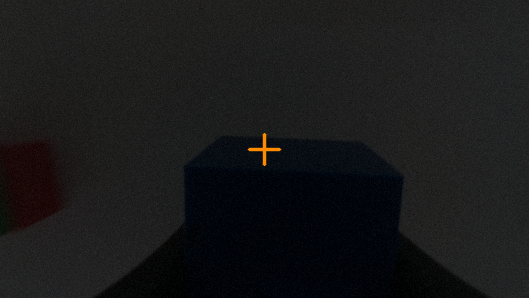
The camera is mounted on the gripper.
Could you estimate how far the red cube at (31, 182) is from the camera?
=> 23 cm
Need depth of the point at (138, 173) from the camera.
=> 25 cm
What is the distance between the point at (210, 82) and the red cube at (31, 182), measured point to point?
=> 13 cm
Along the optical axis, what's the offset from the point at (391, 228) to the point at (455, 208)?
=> 17 cm
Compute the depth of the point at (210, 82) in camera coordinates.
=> 25 cm
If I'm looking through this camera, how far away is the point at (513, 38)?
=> 26 cm
